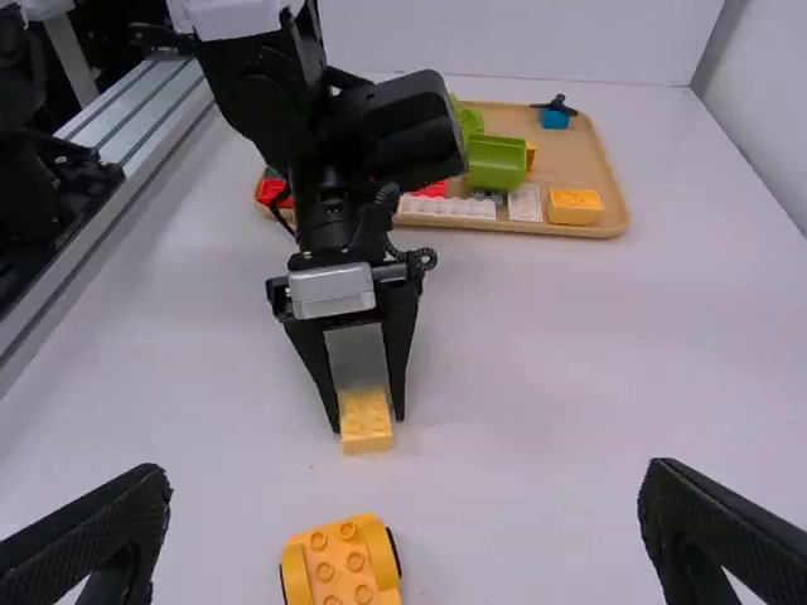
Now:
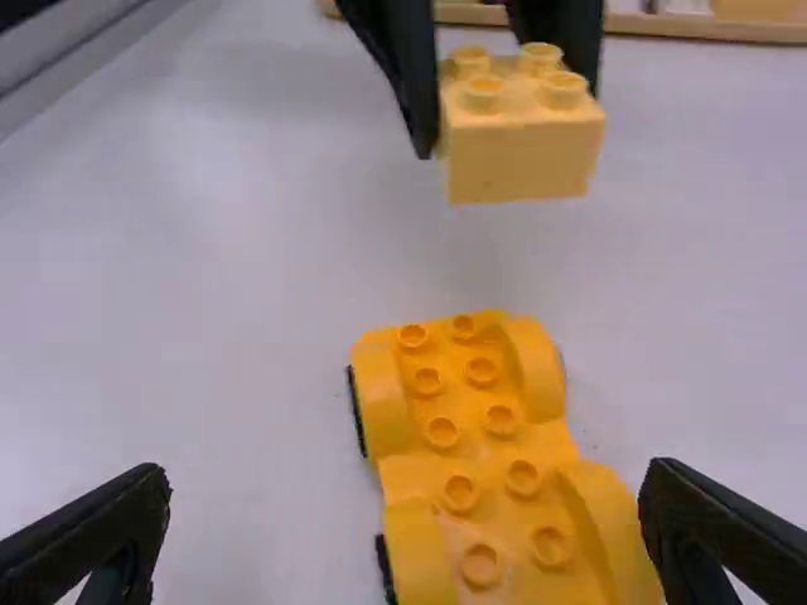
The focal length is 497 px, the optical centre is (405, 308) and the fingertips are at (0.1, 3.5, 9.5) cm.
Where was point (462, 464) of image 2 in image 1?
out of view
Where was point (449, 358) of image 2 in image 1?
[337, 554]
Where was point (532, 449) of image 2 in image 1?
out of view
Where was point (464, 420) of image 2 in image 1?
[343, 595]
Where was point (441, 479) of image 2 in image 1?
out of view
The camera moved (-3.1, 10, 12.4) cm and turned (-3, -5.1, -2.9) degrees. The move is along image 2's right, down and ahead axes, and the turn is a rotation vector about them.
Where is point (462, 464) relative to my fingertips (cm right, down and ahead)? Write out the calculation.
Same point in image 1: out of view, so can't triangulate
Estimated depth: about 12.6 cm
Right of the camera = (x - centre x) * depth / focal length = (462 - 405) * 12.6 / 497 = 1.4 cm
Down from the camera = (y - centre y) * depth / focal length = (464 - 308) * 12.6 / 497 = 4.0 cm
Offset = (right, down, depth) - fingertips = (1.4, 4.0, 12.6) - (0.1, 3.5, 9.5) = (1.3, 0.5, 3.1) cm
Between the fingers? no
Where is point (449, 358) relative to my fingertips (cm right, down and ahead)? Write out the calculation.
Same point in image 1: (337, 554)
Lens distortion: small
Corrected for the turn = (337, 554) rotated by (3, 5.1, 2.9) degrees = (371, 518)
Shift in y = 518 - 358 = 160 px
Pixels from centre = 518 - 308 = 210 px
Depth = (focal length * move down - pixels from centre * move ahead) / shift = (497 * 10 - 210 * 12.4) / 160 = (4970 - 2604) / 160 = 2366 / 160 = 14.8 cm
Right of the camera = (x - centre x) * depth / focal length = (449 - 405) * 14.8 / 497 = 1.3 cm
Down from the camera = (y - centre y) * depth / focal length = (358 - 308) * 14.8 / 497 = 1.5 cm
Offset = (right, down, depth) - fingertips = (1.3, 1.5, 14.8) - (0.1, 3.5, 9.5) = (1.2, -2.0, 5.3) cm
Between the fingers? no
